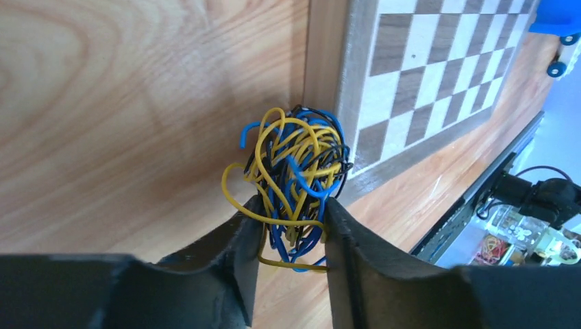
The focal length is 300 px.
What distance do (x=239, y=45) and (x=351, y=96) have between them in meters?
0.060

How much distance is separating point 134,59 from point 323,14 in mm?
82

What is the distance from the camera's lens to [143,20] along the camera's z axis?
0.320 ft

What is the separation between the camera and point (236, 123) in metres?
0.141

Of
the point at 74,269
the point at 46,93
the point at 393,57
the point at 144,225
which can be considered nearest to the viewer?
the point at 74,269

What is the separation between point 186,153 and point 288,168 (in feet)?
0.147

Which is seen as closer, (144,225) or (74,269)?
(74,269)

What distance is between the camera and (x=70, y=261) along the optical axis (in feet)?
0.111

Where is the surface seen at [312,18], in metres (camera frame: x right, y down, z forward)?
(0.008, -0.071, 0.140)

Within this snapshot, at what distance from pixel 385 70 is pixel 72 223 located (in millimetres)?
159

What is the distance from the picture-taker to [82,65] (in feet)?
0.302

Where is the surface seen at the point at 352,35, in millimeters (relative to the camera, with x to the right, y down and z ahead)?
(25, -58, 130)

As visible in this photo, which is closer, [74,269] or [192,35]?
[74,269]

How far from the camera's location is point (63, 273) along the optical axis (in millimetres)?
33

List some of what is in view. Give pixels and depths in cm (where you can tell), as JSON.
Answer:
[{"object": "chessboard", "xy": [425, 75], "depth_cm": 19.3}, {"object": "cables", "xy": [294, 157]}]

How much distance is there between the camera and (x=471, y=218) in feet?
2.192

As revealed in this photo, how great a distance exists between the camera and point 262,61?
13.5cm

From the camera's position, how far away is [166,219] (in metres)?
0.137
